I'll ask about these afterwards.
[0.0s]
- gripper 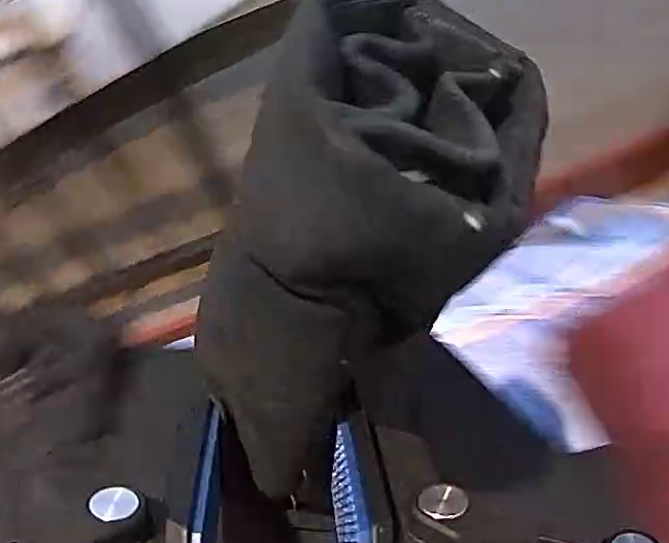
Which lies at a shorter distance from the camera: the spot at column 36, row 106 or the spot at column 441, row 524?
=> The spot at column 441, row 524
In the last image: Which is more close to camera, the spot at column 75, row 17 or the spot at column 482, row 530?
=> The spot at column 482, row 530
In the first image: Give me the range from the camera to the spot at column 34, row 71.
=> About 113.6 cm
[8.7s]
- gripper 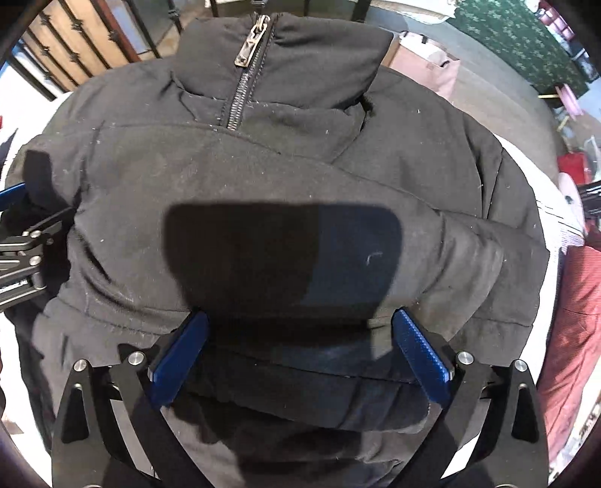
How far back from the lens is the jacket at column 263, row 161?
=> About 10.4 cm
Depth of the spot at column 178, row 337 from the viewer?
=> About 7.9 cm
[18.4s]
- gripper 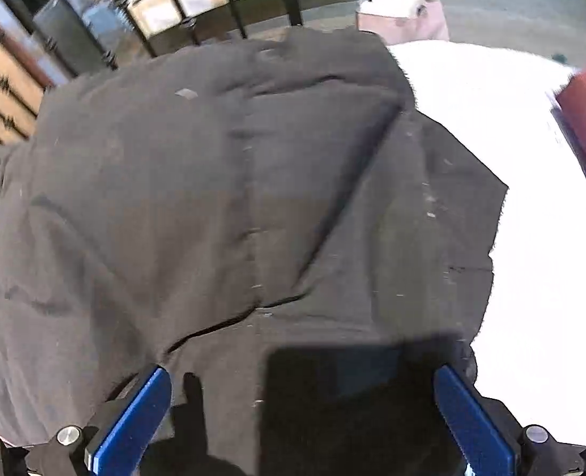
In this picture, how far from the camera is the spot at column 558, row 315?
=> About 14.3 cm
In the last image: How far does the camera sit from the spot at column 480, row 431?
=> About 7.0 cm
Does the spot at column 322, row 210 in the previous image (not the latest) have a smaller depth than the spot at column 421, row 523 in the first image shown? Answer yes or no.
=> No
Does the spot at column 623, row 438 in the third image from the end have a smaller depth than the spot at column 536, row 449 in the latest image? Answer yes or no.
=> No
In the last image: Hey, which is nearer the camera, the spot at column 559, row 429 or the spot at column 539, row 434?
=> The spot at column 539, row 434
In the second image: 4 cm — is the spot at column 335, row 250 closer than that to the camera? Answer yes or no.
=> No
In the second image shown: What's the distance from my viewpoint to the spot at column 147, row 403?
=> About 4.4 cm
